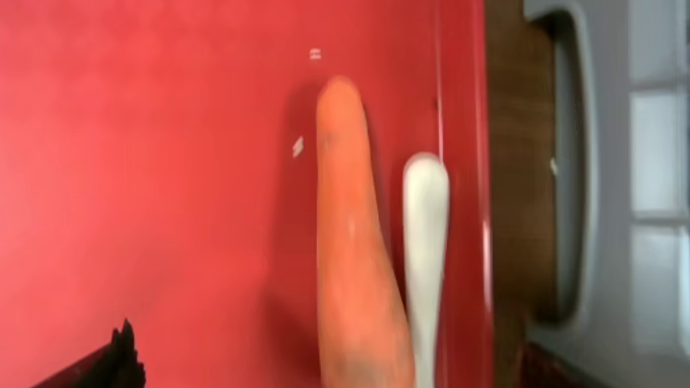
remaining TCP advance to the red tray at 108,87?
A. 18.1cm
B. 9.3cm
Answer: B
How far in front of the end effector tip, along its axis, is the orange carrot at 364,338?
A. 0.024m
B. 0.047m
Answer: B
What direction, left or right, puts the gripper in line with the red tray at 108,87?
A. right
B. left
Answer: B
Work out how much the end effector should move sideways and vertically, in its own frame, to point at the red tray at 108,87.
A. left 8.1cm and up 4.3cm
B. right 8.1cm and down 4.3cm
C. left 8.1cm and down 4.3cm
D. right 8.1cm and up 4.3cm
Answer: A
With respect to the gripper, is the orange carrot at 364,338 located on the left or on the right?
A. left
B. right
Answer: B
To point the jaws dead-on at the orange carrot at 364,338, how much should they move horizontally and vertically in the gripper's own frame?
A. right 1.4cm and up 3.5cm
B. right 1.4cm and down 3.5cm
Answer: B
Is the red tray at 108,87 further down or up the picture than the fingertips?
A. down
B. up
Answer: B
